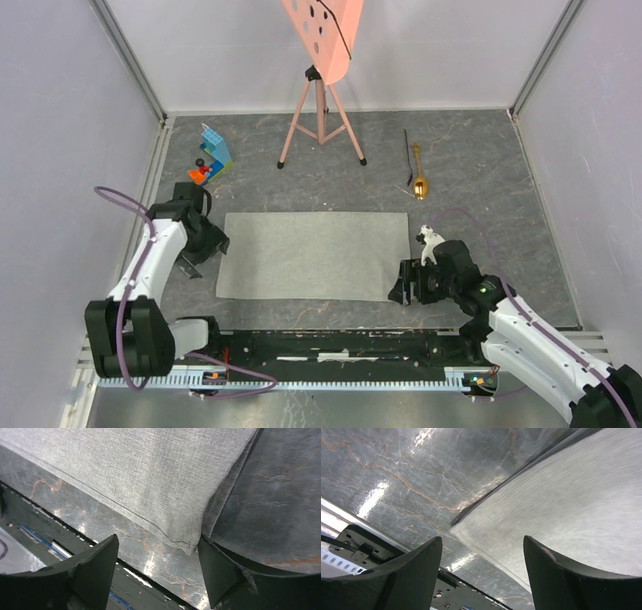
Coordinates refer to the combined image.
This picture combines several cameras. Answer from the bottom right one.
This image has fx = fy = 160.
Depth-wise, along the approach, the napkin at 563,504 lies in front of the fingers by 6.3 centimeters.
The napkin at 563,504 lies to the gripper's right.
